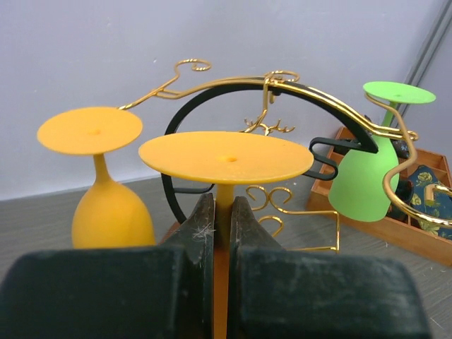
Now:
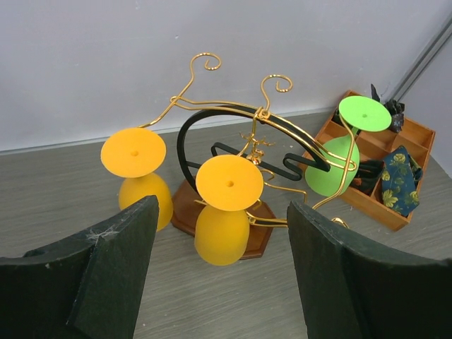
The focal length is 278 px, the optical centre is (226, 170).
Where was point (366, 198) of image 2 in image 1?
[403, 226]
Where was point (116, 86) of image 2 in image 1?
hidden
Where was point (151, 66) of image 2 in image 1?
[127, 94]
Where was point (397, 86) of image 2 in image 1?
hidden
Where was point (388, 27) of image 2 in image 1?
[369, 57]
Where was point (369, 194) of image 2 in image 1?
[406, 221]
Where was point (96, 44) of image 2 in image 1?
[61, 66]
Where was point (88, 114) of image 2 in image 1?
[48, 157]
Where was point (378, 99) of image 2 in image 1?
hidden
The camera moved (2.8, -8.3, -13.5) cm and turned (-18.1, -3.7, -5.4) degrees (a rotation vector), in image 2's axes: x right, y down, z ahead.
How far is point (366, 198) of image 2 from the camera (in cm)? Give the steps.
Match in image 1: (403, 226)
Lens distortion: small
Without the rotation = (403, 226) rotated by (18.1, 3.7, 5.4) degrees = (423, 156)
Disparity in x = 423 - 366 = 57 px
Pixels from centre = 423 - 226 = 197 px
Depth = (focal length * move right - pixels from centre * move ahead) / disparity = (278 * 2.8 - 197 * (-13.5)) / 57 = (778.4 - (-2659.5)) / 57 = 3437.9 / 57 = 60.3 cm
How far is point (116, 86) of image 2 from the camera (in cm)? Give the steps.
Match in image 1: hidden, so can't triangulate
Depth ~ 58.5 cm
